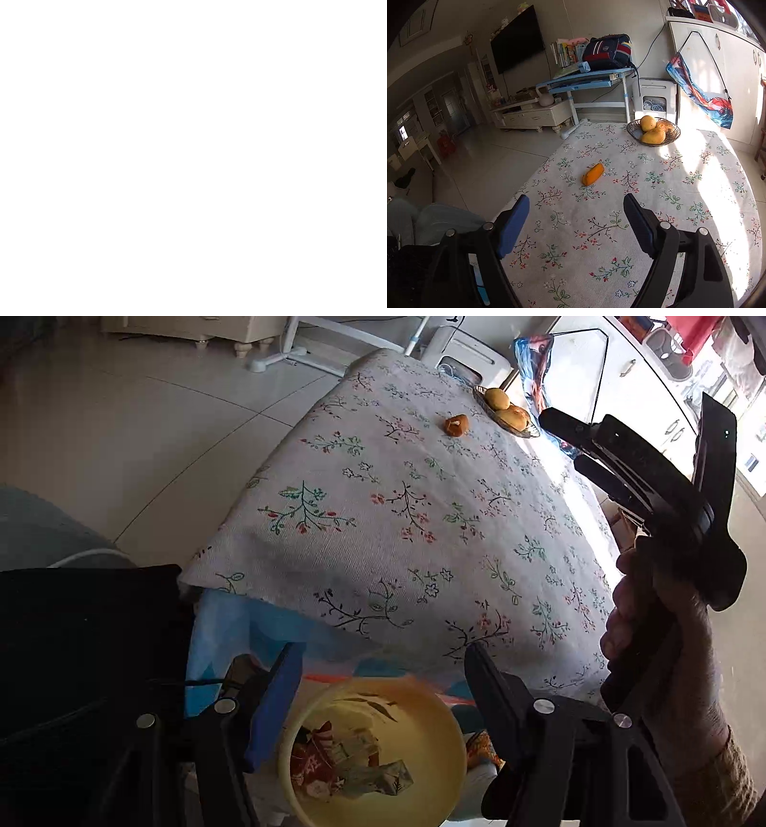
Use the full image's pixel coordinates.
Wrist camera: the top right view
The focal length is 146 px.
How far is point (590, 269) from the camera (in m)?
0.140
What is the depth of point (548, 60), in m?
1.433
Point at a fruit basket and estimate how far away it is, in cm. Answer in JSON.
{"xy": [653, 132], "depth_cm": 30.5}
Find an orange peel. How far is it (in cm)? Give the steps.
Pixel: (593, 174)
Edges: (582, 184), (603, 165)
Size in the image = sqrt((603 - 582)**2 + (184 - 165)**2) = 28 px
Real size ~ 5.3 cm
Depth = focal length * real size / size in the image = 146 * 5.3 / 28 = 27.6 cm
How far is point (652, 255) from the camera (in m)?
0.058
